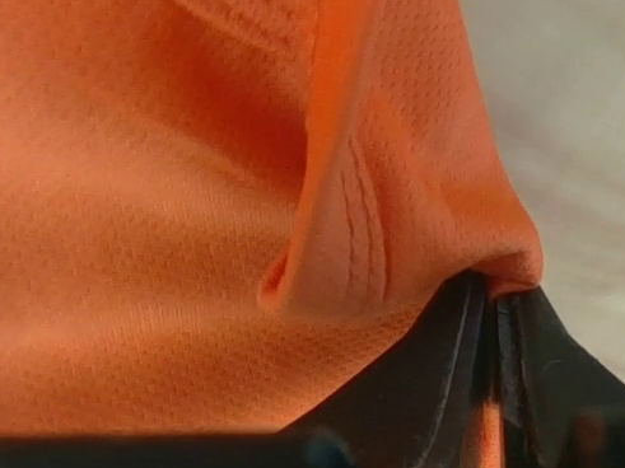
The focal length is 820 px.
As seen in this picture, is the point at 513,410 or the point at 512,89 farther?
the point at 512,89

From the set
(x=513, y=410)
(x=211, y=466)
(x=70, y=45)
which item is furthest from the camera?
(x=70, y=45)

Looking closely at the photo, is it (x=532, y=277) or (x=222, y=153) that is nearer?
(x=222, y=153)

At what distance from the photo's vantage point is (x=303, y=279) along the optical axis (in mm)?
127

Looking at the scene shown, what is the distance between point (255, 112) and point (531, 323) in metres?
0.048

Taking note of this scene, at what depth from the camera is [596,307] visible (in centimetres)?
18.0

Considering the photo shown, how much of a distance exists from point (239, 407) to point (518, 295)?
0.052m

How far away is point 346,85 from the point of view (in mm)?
115

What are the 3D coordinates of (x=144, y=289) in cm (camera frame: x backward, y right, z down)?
(-13.1, -2.4, 0.8)

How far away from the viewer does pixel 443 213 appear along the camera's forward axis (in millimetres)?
132

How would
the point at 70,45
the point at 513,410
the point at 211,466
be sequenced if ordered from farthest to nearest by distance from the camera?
1. the point at 70,45
2. the point at 513,410
3. the point at 211,466

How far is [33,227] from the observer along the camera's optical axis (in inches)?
4.73

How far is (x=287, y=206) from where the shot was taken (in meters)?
0.128

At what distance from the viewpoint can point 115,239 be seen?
0.125 metres

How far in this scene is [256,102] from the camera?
0.118m

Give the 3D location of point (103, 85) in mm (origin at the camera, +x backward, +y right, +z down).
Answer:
(-111, -26, -19)

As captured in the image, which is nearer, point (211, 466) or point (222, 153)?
point (211, 466)

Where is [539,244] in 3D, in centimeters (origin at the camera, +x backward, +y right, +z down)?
(-14.5, 4.1, 0.2)

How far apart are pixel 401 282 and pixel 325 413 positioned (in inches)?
2.05

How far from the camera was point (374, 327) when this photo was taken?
0.142 m

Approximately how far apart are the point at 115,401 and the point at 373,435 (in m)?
0.072

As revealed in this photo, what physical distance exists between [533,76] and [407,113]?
24 mm

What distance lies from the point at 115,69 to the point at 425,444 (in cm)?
6.5
